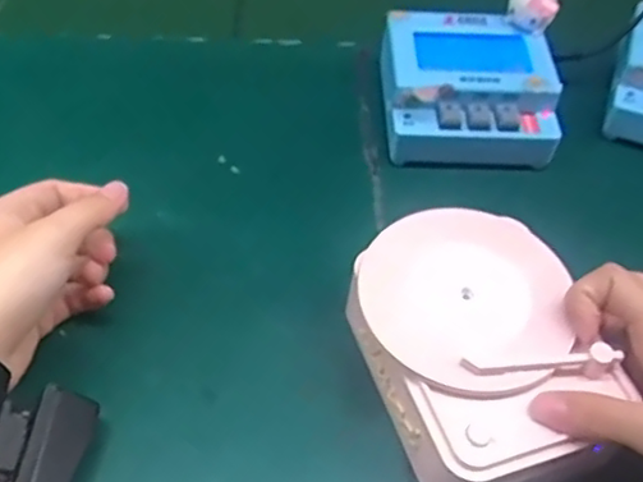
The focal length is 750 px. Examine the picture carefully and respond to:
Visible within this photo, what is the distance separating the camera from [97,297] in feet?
1.21

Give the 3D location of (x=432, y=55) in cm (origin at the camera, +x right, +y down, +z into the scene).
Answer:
(7.2, -12.0, 48.7)

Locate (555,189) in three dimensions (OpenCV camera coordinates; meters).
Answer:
(0.149, -0.033, 0.480)

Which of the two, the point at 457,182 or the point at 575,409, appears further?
the point at 457,182

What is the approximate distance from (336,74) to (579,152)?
0.17 m

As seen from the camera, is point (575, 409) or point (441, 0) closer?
point (575, 409)

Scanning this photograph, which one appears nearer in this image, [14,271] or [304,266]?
[14,271]

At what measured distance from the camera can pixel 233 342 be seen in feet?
1.26

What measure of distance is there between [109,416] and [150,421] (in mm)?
19

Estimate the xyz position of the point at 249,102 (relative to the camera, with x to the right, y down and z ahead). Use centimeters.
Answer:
(-4.7, -9.1, 49.2)

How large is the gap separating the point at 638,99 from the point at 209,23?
1.262 ft

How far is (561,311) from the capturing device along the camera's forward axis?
1.129 ft

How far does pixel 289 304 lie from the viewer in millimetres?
402

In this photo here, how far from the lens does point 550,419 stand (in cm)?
31.5

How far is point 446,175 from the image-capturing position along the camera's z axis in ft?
1.55

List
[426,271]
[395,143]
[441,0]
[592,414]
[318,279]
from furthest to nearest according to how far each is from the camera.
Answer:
[441,0]
[395,143]
[318,279]
[426,271]
[592,414]

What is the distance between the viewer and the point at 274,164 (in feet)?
1.52

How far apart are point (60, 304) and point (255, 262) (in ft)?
0.34

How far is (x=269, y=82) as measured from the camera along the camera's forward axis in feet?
1.66

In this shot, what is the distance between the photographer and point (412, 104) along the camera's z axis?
1.466ft

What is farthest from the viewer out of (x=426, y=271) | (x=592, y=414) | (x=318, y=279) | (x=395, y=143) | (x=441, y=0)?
(x=441, y=0)

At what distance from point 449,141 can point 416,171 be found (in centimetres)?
2.9

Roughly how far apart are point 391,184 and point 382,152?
0.02m
